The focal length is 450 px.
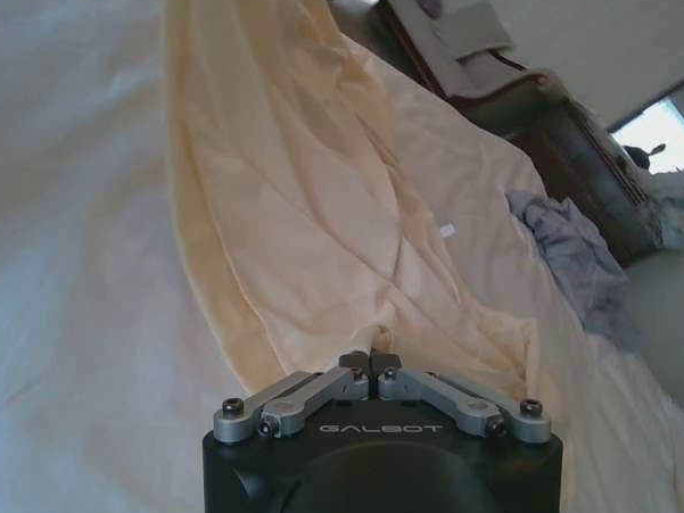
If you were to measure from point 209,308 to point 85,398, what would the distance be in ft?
0.33

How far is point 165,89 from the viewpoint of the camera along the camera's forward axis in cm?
39.7

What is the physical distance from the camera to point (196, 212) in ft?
1.19

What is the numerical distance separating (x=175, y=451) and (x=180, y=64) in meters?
0.34

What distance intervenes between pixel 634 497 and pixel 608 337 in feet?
1.85

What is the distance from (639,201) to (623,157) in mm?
350

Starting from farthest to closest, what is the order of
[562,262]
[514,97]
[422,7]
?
[422,7] → [514,97] → [562,262]

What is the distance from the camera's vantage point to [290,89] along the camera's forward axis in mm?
504

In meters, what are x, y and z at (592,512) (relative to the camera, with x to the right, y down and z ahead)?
(0.321, 0.329, 0.564)

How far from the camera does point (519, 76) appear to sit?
2.87 metres

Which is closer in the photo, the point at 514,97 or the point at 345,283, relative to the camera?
the point at 345,283

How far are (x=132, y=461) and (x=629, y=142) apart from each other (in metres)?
3.68

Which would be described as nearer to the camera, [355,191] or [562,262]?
[355,191]

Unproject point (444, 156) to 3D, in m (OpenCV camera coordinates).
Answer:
(0.205, -0.201, 0.895)

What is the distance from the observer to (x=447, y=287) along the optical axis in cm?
53.5

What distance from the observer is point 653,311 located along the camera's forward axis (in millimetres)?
3044

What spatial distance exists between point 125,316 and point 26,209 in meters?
0.09

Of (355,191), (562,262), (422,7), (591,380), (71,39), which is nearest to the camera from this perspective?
(71,39)

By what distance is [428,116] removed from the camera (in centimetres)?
97.8

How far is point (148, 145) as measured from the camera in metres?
0.36

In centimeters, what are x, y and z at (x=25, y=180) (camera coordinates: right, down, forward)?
(-20.5, -5.0, 28.8)

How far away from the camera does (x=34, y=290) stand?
259 millimetres

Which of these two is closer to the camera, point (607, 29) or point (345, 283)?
point (345, 283)
